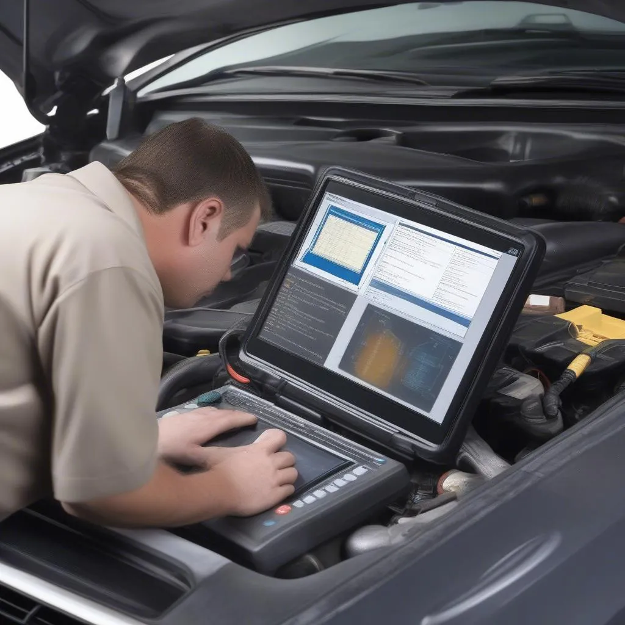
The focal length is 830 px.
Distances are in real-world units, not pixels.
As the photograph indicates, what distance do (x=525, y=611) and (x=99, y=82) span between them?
178 centimetres

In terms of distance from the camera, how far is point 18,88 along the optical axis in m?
1.98

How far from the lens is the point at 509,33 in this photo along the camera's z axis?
64.2 inches

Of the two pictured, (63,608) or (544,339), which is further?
(544,339)

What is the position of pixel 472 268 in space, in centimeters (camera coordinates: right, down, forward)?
(18, -5, 95)

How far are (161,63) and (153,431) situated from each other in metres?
1.63

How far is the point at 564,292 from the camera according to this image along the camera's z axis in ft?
4.23

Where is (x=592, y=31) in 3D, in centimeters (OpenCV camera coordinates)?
(52, -52, 153)

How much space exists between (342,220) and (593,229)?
571 millimetres

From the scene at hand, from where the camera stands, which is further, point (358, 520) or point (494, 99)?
point (494, 99)

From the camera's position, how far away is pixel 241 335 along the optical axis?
121 cm

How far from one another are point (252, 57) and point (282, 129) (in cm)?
28

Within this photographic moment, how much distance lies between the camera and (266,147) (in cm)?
177

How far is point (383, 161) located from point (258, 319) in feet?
1.98

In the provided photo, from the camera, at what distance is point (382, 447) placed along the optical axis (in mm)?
983

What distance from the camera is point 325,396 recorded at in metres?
1.03

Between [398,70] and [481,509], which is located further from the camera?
[398,70]

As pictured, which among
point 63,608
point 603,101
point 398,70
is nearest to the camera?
point 63,608

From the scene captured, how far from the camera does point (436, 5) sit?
1.65 metres

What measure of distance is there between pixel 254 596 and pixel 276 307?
49 centimetres

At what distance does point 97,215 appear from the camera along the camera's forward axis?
0.82 metres

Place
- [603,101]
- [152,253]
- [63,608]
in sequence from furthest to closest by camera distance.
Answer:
[603,101] > [152,253] > [63,608]

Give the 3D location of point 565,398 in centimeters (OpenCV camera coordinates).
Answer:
(32, 11, 105)
